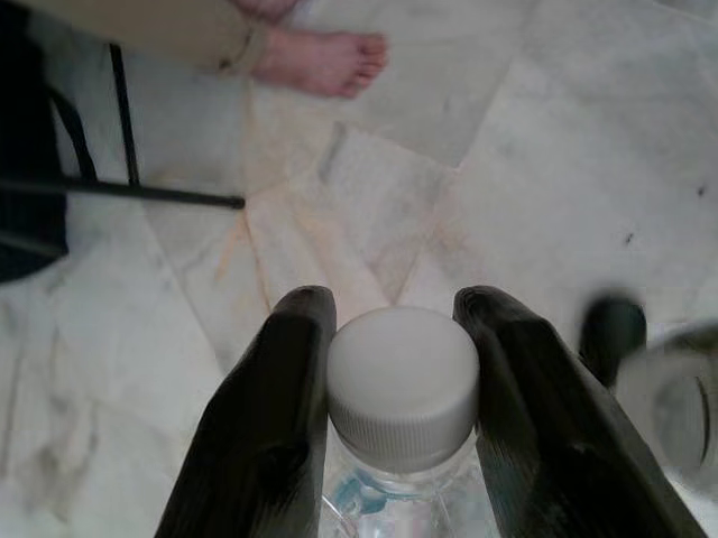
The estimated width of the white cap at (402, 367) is 2.5 cm.
